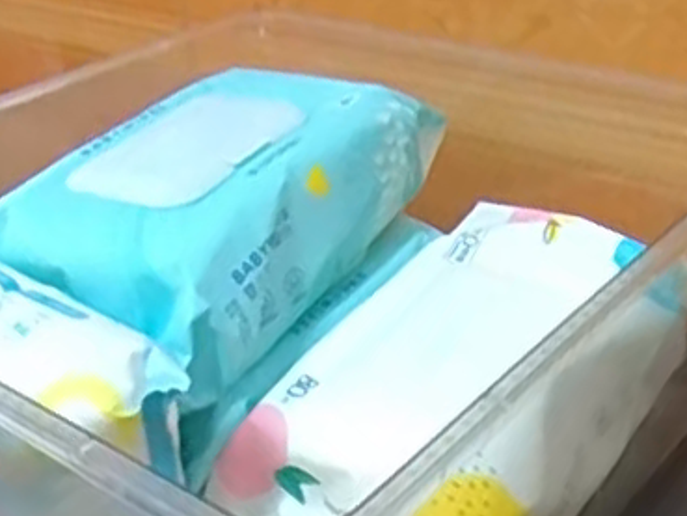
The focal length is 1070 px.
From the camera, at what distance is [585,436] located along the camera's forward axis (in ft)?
1.327

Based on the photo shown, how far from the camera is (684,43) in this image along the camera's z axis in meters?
0.497

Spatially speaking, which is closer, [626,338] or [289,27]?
[626,338]

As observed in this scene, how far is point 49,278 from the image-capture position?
1.344 feet

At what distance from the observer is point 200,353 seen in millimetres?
383

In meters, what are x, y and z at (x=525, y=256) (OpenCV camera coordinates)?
(0.078, -0.001, 0.453)

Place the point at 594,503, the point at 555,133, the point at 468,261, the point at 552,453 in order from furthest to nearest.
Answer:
the point at 555,133, the point at 468,261, the point at 594,503, the point at 552,453

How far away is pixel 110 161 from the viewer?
0.440 m

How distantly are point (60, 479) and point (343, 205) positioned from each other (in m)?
0.166

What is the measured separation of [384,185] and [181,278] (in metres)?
0.119

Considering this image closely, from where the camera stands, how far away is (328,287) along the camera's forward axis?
1.503 ft

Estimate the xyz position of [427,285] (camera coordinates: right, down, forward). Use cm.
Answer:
(3.5, 1.2, 44.3)

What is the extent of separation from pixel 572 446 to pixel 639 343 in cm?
5.0

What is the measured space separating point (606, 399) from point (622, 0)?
0.205 m

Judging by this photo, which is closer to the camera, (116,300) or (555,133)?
(116,300)

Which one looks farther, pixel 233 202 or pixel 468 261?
pixel 468 261

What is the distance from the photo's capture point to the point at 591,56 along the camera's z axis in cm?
53.1

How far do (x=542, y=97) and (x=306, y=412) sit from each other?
0.248 m

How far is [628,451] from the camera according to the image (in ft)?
1.421

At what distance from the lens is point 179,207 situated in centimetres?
40.6

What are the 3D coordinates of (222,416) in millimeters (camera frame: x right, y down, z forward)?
(-46, 60, 408)

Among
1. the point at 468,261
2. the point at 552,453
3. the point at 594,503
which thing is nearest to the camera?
the point at 552,453
